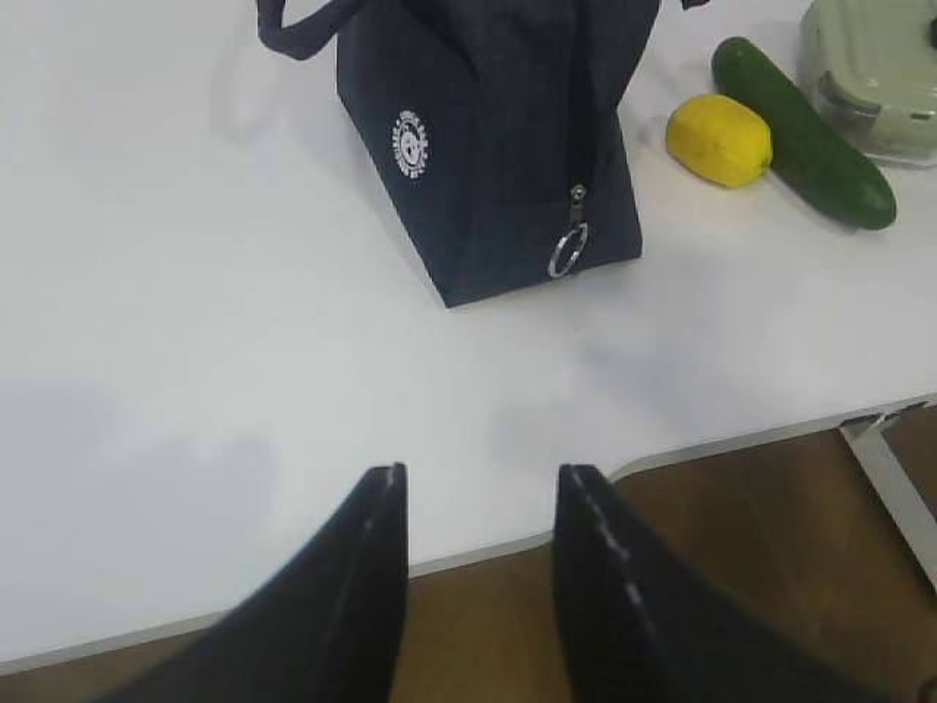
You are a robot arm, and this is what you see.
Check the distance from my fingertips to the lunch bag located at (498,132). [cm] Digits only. 23
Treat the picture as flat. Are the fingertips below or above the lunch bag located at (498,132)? below
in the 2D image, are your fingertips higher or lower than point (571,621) higher
